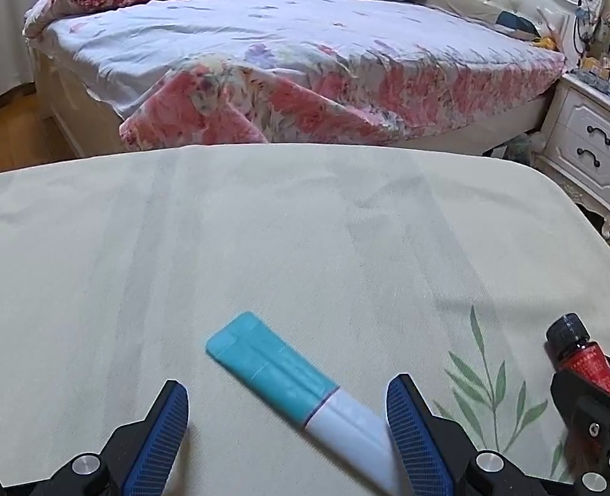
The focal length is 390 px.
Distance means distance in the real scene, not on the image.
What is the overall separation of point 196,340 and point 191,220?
7.3 centimetres

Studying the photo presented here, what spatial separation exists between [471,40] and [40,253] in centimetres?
120.2

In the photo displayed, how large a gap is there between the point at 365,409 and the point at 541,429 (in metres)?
0.081

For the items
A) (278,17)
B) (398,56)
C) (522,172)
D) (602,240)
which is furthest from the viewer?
(278,17)

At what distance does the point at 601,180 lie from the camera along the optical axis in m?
1.301

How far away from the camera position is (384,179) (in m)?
0.238

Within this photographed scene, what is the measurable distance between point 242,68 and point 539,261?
0.329 metres

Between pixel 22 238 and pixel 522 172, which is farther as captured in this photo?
pixel 522 172

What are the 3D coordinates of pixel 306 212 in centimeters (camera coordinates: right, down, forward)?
(0.1, -1.9, 20.6)

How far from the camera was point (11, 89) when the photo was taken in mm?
1847

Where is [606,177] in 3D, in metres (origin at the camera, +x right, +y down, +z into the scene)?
(1.301, -0.346, 1.277)

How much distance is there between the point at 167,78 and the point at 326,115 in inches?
8.33

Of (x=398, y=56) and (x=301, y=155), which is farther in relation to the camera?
(x=398, y=56)

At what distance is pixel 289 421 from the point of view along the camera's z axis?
12.3 cm

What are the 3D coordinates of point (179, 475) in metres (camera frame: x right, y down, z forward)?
(-0.040, 0.072, 0.104)

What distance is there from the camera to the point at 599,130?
3.993ft

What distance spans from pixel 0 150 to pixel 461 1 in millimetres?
2326

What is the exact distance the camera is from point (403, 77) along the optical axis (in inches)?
24.96

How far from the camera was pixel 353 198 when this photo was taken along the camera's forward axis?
0.718 feet

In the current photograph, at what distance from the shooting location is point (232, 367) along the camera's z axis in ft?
0.437

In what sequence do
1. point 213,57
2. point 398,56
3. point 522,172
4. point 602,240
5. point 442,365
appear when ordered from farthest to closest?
point 398,56, point 213,57, point 522,172, point 602,240, point 442,365

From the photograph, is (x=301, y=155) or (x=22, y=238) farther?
(x=301, y=155)

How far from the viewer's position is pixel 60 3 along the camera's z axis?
2.615ft
